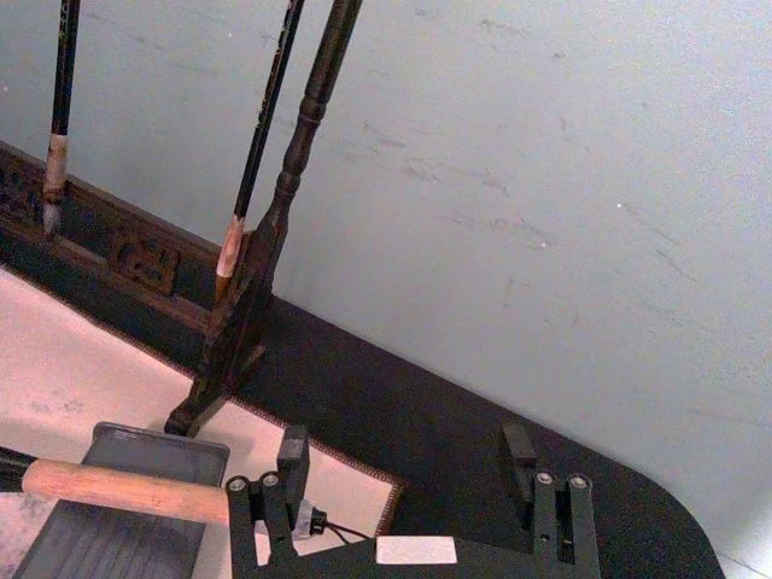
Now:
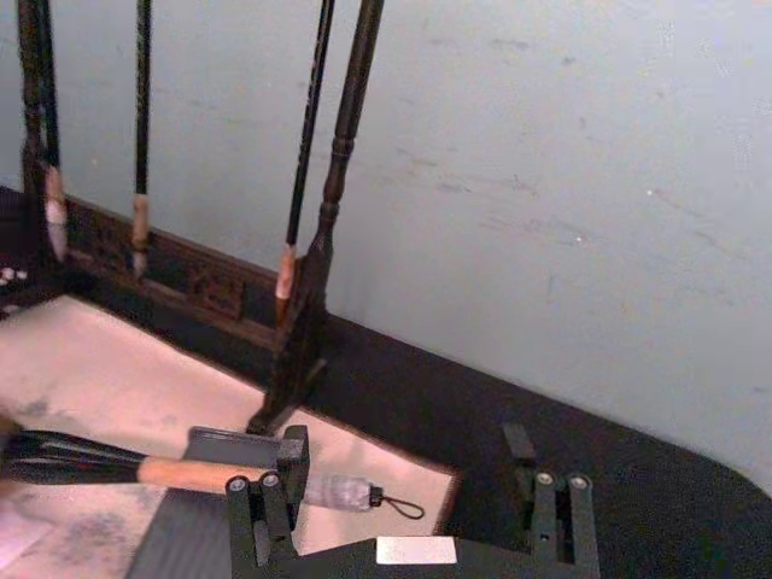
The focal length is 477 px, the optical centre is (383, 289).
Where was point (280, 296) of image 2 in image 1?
[221, 273]
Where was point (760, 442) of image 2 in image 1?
[687, 459]
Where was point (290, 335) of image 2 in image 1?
[228, 320]
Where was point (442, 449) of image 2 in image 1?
[384, 454]
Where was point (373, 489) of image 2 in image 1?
[316, 513]
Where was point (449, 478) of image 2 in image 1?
[390, 487]
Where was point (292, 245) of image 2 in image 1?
[241, 217]
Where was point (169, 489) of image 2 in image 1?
[60, 502]
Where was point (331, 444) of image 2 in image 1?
[264, 443]
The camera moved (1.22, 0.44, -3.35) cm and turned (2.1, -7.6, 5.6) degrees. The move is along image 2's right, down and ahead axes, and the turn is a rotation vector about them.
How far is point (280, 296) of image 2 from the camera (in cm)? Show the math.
Same point in image 1: (221, 273)
Lens distortion: small
With the camera's turn undone = (221, 273) rotated by (-2.1, 7.6, -5.6) degrees = (289, 303)
Parallax in x = 289 - 280 = 9 px, too small to triangulate
Depth ~ 31.7 cm
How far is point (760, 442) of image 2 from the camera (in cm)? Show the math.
Same point in image 1: (687, 459)
Lens distortion: small
With the camera's turn undone = (687, 459) rotated by (-2.1, 7.6, -5.6) degrees = (809, 461)
Parallax in x = 809 - 760 = 49 px
Pixels from centre = 809 - 383 = 426 px
Depth = (focal length * move right - pixels from centre * move ahead) / parallax = (477 * 1.22 - 426 * (-3.35)) / 49 = (581.94 - (-1427.1)) / 49 = 2009.04 / 49 = 41.0 cm
